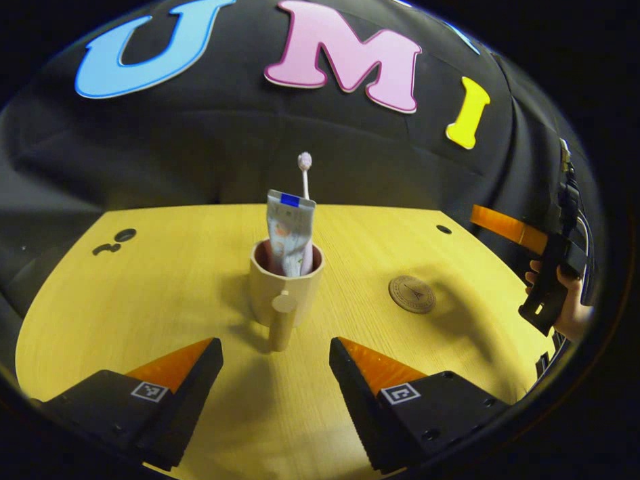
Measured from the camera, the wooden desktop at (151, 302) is 0.215 m away.
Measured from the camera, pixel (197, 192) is 0.424 m away.
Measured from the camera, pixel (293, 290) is 0.195 m away.
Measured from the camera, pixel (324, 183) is 0.501 m away.
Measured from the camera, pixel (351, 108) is 0.365 m away.
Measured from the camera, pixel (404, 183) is 0.560 m away.
